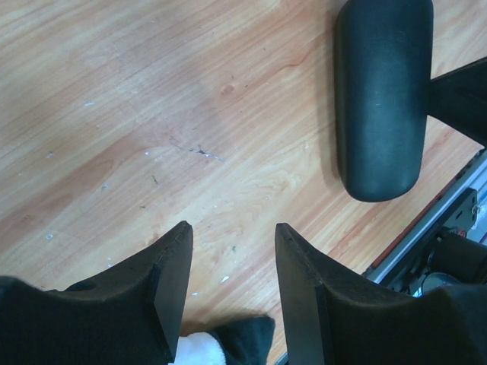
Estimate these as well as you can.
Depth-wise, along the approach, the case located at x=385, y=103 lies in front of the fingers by 11.7 cm.
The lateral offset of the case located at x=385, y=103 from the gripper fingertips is 10.6 cm right.
